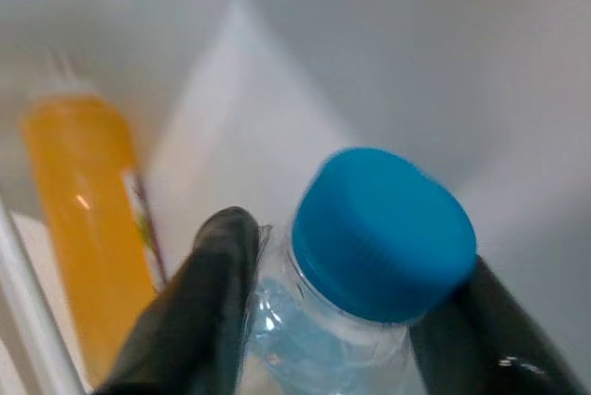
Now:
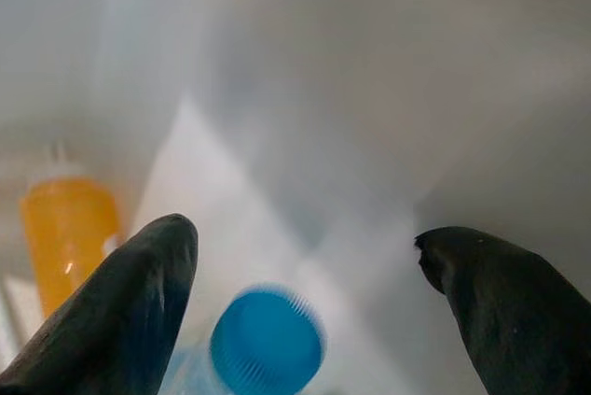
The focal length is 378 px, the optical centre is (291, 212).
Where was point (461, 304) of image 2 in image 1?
on the gripper
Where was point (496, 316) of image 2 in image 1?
on the gripper
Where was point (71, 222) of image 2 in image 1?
[84, 149]
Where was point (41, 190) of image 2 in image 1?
[47, 107]
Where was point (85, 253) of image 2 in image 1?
[101, 187]
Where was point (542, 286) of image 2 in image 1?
on the gripper
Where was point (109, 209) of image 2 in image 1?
[126, 138]
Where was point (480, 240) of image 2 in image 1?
on the gripper
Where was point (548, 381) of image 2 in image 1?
on the gripper
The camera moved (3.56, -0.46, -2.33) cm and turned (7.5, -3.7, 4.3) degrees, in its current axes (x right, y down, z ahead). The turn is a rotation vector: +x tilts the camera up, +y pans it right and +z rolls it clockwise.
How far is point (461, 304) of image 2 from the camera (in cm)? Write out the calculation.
Match in image 1: it moves with the camera, so can't triangulate
Depth by eye ≈ 8.2 cm
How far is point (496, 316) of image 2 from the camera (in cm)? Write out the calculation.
Match in image 1: it moves with the camera, so can't triangulate
Depth by eye ≈ 7.1 cm
